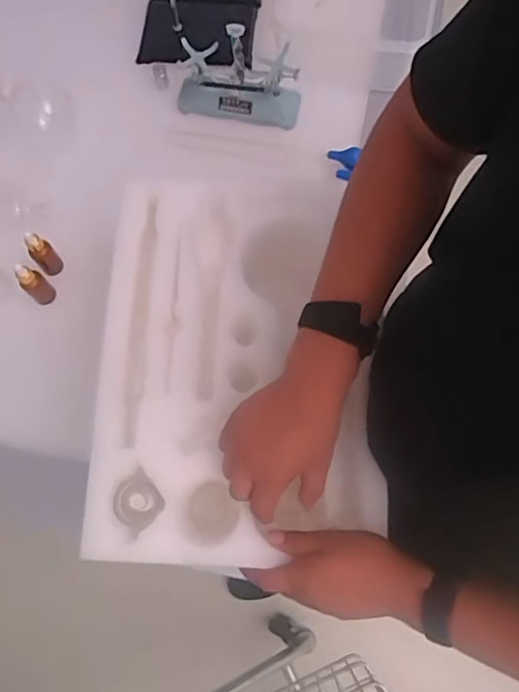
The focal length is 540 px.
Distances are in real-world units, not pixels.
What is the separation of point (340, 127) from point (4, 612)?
138.2 centimetres

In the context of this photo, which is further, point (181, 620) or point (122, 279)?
point (181, 620)

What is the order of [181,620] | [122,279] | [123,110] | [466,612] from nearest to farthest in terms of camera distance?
[466,612]
[122,279]
[123,110]
[181,620]

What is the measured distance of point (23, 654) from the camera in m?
1.359

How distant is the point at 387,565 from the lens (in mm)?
483

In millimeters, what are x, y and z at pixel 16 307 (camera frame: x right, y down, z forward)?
(-359, -57, 797)

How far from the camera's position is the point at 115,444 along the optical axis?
0.582 meters

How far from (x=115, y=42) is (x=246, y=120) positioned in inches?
31.39

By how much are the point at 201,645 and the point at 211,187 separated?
1.248 meters

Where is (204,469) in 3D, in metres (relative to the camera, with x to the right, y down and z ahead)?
(-0.057, 0.130, 0.566)

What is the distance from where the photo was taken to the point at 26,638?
1371 mm

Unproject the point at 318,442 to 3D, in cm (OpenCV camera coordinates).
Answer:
(5.4, 8.9, 49.7)

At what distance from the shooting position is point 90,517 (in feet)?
1.811

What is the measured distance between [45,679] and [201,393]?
1.192 m

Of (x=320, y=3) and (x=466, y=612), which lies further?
(x=320, y=3)

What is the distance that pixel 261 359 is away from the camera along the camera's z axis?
1.986ft

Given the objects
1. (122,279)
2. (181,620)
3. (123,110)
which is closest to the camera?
(122,279)

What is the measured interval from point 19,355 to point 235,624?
3.313 ft

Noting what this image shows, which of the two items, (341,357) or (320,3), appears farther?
(320,3)

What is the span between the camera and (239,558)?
534 millimetres

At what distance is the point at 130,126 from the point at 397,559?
711 mm

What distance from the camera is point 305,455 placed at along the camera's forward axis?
1.631ft

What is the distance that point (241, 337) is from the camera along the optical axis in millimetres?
594
